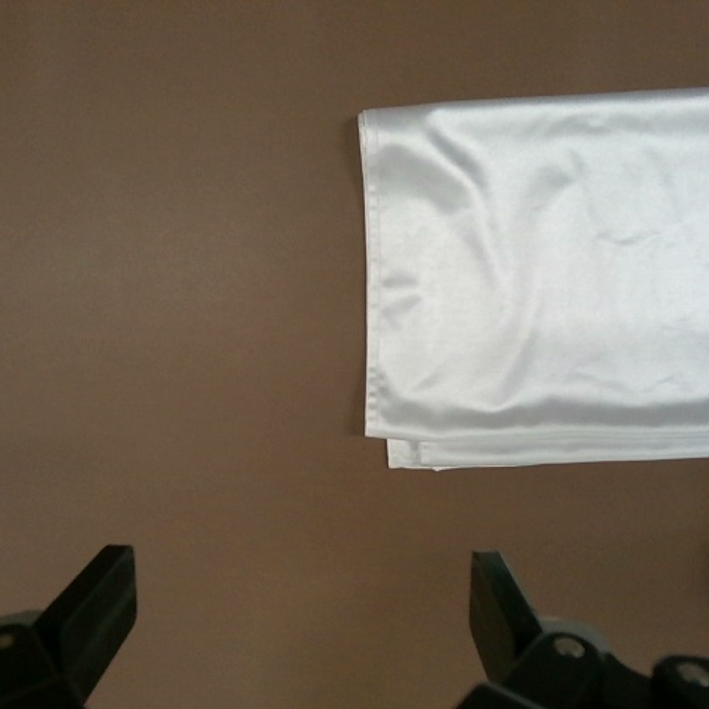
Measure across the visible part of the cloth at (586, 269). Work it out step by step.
True size ≈ 35.0 cm
Edge pixels: (579, 96), (595, 459)
Apparent size = sqrt((595 - 579)^2 + (459 - 96)^2) = 363 px
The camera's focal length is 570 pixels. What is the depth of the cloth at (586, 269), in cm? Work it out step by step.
Distance from the camera = focal length * true size / apparent size = 570 * 35.0 / 363 = 55.0 cm
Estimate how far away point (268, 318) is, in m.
0.572
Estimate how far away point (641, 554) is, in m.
0.588
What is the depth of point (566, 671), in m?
0.098
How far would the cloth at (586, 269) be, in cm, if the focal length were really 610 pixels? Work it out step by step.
Distance from the camera = focal length * true size / apparent size = 610 * 35.0 / 363 = 58.8 cm
